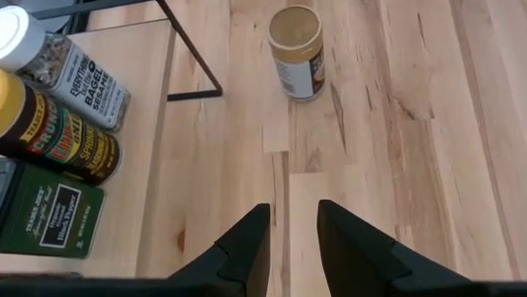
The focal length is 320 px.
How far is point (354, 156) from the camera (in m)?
0.39
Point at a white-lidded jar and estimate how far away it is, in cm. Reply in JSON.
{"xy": [34, 52], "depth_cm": 20.5}
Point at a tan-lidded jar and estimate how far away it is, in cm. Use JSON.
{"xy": [296, 33], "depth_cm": 33.0}
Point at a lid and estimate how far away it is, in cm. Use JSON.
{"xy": [10, 33], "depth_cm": 19.9}
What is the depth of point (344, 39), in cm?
44.6
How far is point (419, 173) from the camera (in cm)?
36.6
